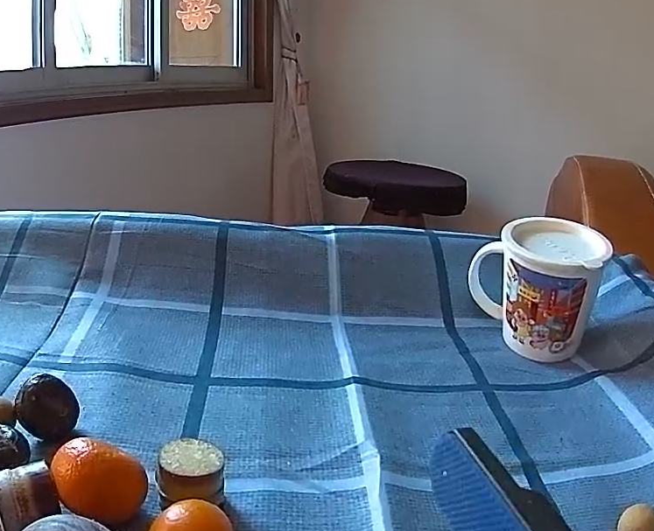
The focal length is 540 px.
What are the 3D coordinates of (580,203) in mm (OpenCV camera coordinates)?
(681, -161, 1308)

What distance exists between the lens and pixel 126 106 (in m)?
1.669

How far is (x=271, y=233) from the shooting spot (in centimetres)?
51.9

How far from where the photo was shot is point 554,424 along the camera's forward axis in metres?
0.347

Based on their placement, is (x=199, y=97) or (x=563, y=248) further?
(x=199, y=97)

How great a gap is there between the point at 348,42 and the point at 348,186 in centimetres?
88.3

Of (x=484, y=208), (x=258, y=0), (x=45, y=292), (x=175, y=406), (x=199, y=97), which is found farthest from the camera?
(x=484, y=208)

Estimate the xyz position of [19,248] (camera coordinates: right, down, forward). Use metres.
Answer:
(-0.304, -0.019, 0.473)

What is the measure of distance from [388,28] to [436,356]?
7.802 feet

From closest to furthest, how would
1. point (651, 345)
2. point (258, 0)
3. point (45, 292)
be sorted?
point (651, 345) < point (45, 292) < point (258, 0)

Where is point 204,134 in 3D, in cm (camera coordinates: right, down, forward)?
(-48.3, -53.4, 209.0)

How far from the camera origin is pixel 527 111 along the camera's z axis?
231.0 centimetres

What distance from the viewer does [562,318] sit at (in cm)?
41.0

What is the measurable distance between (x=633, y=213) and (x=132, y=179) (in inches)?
61.92

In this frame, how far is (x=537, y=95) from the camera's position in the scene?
2.270 m

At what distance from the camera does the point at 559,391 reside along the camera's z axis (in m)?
0.388

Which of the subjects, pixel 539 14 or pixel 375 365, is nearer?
pixel 375 365

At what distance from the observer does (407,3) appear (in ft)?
7.813

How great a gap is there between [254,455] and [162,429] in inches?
2.39

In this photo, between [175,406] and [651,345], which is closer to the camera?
[175,406]

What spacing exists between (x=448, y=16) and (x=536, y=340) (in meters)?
2.302

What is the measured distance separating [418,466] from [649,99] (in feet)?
7.928

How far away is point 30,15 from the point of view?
4.364 feet
